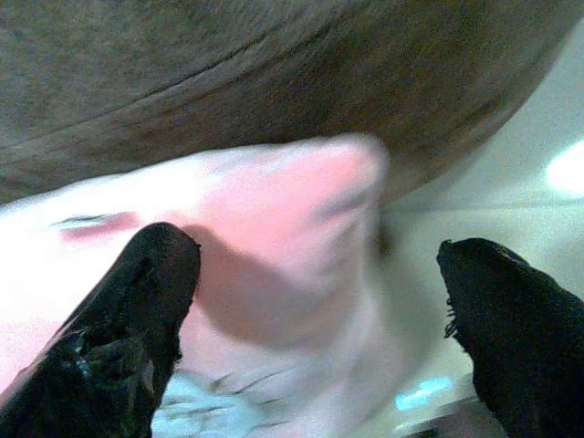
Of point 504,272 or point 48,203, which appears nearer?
point 504,272

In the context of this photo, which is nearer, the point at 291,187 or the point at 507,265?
the point at 507,265

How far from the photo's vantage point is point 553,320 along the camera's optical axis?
65 millimetres

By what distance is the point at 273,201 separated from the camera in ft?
0.365

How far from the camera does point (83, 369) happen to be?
0.185 feet

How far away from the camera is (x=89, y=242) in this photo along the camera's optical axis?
0.121 metres

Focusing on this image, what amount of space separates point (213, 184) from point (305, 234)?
3.2 centimetres

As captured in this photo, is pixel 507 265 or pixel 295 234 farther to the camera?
pixel 295 234

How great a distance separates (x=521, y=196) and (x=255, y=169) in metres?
0.375

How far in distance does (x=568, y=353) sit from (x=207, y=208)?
3.64 inches

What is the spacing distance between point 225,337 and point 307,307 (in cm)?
2.9

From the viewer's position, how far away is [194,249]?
0.354 feet

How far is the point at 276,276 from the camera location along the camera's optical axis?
11.9cm

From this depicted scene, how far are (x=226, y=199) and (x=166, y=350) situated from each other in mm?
49

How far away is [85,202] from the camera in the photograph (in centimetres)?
12.2

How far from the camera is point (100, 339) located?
0.060 m

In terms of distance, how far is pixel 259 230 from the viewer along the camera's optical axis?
0.113m

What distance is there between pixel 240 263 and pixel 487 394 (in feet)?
0.236

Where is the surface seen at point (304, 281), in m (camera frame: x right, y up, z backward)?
(0.004, -0.021, -0.122)

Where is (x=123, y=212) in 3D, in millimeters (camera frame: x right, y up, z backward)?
(-54, 2, -119)

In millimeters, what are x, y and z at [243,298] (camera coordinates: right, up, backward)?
(-16, -26, -119)
